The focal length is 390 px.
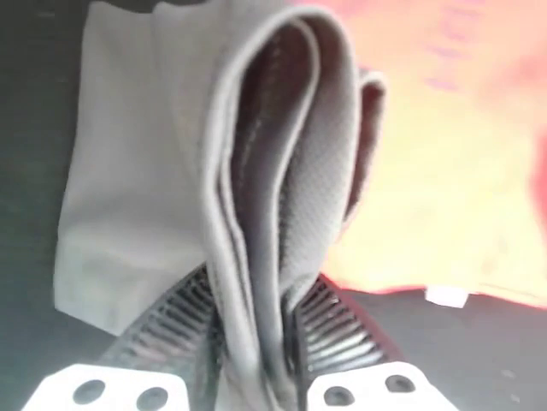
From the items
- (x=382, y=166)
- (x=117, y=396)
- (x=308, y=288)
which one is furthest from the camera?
(x=382, y=166)

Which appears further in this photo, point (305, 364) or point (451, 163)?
point (451, 163)

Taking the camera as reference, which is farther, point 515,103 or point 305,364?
point 515,103

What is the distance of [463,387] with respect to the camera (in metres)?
0.224

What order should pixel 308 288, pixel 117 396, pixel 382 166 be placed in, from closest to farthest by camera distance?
pixel 117 396, pixel 308 288, pixel 382 166

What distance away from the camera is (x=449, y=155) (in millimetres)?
184

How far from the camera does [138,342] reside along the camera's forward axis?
0.075 m

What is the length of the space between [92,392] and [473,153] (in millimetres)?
182

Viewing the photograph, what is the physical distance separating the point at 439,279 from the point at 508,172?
61 mm

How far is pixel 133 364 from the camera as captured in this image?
0.232ft

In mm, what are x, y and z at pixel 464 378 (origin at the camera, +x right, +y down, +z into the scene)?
(112, 103, 223)

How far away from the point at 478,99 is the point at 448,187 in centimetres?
4.3

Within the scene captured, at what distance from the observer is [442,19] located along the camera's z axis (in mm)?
178

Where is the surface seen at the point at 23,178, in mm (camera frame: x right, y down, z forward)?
(-128, -10, 202)

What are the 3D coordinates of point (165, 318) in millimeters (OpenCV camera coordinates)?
(-22, 25, 82)

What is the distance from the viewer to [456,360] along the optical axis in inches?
8.74

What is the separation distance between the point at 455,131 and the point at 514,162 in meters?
0.033

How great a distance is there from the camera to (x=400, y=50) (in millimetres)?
178

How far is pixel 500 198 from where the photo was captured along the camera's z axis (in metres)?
0.187

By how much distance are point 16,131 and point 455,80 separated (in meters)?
0.218

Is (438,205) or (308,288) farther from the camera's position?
(438,205)

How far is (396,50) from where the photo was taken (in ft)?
0.583

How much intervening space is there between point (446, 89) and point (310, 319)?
0.475 feet
